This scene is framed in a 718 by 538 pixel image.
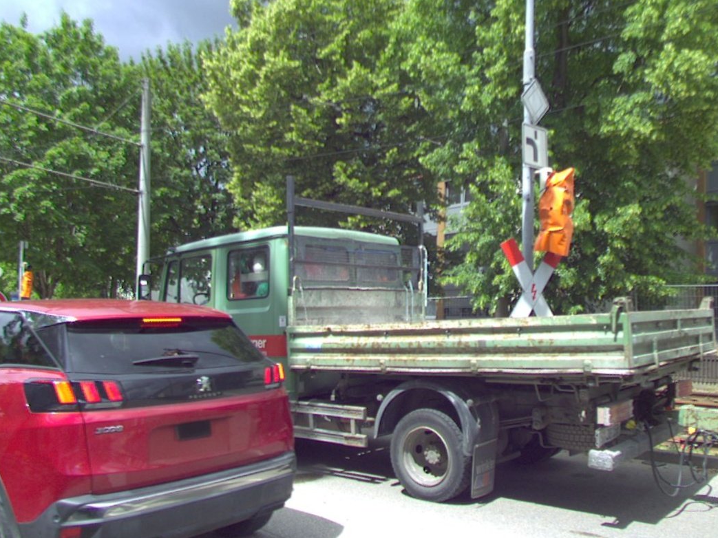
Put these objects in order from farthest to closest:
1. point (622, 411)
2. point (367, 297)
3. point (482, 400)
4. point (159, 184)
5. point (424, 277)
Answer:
point (159, 184)
point (424, 277)
point (367, 297)
point (482, 400)
point (622, 411)

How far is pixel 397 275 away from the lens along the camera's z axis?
25.7 feet

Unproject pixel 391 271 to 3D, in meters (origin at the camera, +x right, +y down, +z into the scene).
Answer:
(0.37, 0.04, 7.73)

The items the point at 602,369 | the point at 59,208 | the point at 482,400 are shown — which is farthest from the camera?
the point at 59,208

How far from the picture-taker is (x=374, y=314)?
24.2 feet

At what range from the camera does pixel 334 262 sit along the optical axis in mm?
7029

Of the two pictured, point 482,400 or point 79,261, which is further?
point 79,261

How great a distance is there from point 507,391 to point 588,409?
693mm

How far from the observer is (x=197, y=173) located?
1593 inches

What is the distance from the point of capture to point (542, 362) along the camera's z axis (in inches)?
183

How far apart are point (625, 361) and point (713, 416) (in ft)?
3.96

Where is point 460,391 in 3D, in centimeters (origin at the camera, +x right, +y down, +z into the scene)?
(78, 91, 520)

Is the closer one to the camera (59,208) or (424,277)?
(424,277)

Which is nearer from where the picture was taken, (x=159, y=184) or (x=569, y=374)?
(x=569, y=374)

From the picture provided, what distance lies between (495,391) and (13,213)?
2634 cm

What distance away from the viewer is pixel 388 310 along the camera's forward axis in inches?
298

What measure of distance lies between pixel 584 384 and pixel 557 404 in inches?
12.6

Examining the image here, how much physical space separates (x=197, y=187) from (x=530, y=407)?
30.0 metres

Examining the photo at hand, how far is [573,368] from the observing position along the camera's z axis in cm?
455

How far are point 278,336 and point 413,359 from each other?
6.28 ft

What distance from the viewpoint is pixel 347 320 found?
7.01 m

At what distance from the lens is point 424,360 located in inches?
208

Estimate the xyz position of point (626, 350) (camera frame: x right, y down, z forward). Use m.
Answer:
(1.72, 0.51, 4.36)
